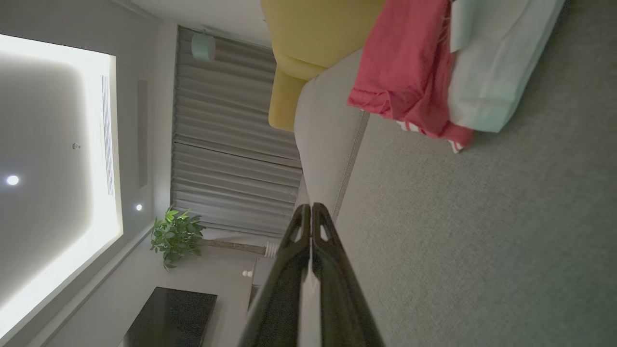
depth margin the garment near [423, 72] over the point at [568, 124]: 4.7 centimeters
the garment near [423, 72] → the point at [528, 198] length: 9.8 centimeters
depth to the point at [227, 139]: 367.0 centimeters
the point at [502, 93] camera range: 12.8 centimeters
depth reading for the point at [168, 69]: 321.8 centimeters
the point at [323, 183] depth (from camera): 69.0 centimeters
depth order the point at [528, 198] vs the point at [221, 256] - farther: the point at [221, 256]
